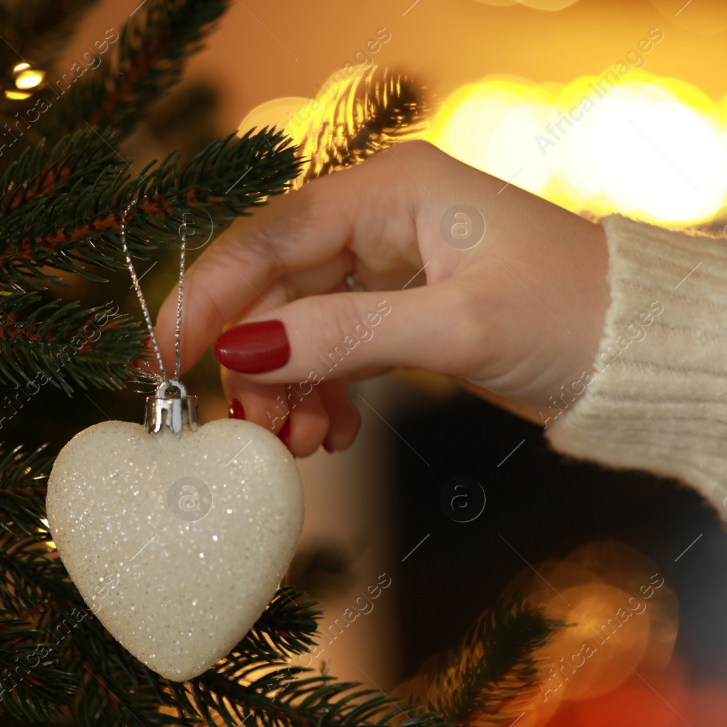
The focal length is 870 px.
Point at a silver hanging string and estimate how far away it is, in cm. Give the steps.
Location: (148, 317)
Opposite edges: (135, 197), (169, 389)
Span in pixels = √((169 − 135)² + (389 − 197)²) = 195 px
Physical span ≈ 5.0 cm
Distance = focal length × physical span / span in pixels = 870 × 5.0 / 195 = 22.3 cm
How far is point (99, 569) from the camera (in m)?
0.201
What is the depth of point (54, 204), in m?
0.192
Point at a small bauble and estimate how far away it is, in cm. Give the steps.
Location: (175, 534)
Opposite edges: (120, 423), (231, 645)
Span in pixels = √((231 − 120)² + (645 − 423)²) = 248 px
Physical span ≈ 5.8 cm
Distance = focal length × physical span / span in pixels = 870 × 5.8 / 248 = 20.3 cm
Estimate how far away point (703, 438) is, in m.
0.283
